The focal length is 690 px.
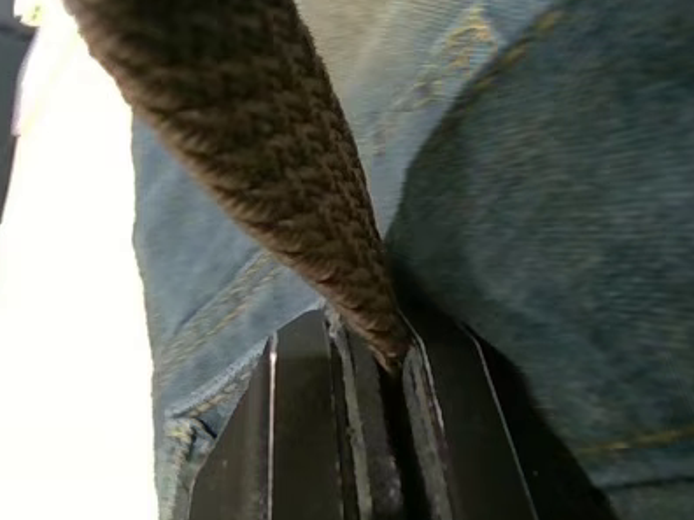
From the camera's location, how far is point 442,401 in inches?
2.55

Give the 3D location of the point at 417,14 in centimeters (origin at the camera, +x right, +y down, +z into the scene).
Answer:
(1.4, -4.8, 13.8)

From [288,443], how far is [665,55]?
0.05 meters

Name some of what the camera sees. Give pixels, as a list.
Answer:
- strap [240,98]

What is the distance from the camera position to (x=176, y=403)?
18.0cm

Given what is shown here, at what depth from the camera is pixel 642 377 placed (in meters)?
0.07

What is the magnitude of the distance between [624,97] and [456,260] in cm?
2.6

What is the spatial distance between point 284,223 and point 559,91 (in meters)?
0.04

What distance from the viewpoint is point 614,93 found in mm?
73

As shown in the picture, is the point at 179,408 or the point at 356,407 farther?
the point at 179,408

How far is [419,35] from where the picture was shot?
134mm

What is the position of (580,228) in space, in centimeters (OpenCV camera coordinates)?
(2.5, -0.3, 7.4)

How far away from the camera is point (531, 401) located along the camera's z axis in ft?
0.23

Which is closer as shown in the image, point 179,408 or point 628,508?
point 628,508

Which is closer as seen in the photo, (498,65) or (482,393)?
(482,393)

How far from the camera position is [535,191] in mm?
79

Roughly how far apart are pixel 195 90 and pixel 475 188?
0.04m

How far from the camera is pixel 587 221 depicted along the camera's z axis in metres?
0.07
